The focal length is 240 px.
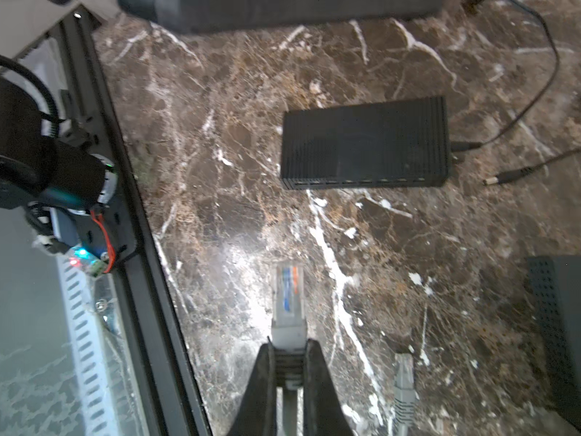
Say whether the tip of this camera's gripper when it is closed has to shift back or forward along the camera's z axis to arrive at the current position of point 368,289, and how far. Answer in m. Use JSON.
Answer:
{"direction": "forward", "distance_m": 0.116}

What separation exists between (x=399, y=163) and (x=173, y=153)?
248 millimetres

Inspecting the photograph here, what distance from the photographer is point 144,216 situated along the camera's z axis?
283 millimetres

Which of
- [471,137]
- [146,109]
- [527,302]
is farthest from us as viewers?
[146,109]

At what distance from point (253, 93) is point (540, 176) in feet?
0.907

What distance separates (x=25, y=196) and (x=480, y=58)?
0.427 meters

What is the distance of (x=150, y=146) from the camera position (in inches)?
11.83

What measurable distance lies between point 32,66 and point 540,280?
2.213 ft

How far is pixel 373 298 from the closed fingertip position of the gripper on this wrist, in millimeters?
135

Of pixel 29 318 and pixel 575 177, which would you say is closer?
pixel 575 177

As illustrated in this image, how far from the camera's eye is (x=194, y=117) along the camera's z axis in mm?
292

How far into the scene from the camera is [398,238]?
213 millimetres

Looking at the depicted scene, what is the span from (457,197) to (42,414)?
1.513 ft

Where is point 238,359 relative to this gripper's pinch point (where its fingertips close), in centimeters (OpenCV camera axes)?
(-4.7, 7.2, 13.2)

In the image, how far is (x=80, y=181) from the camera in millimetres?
254

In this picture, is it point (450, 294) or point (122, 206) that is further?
point (122, 206)

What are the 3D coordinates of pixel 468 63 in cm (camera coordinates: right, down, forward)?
(16.6, -13.5, 22.7)

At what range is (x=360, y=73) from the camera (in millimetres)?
251

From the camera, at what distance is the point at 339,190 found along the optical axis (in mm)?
233

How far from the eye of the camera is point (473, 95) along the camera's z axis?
8.69 inches

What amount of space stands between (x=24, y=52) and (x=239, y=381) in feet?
1.889

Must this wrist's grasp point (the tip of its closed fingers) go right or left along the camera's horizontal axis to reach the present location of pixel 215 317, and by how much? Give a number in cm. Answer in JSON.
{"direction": "left", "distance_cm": 7.2}

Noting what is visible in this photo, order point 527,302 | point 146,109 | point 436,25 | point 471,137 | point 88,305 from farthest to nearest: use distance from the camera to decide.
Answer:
point 146,109
point 88,305
point 436,25
point 471,137
point 527,302

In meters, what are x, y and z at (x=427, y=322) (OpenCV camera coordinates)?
(0.110, 0.078, 0.196)

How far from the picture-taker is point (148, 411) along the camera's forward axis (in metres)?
0.235

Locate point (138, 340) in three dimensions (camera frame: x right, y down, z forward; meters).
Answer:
(-0.158, 0.118, 0.253)

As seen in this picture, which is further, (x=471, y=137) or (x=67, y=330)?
(x=67, y=330)
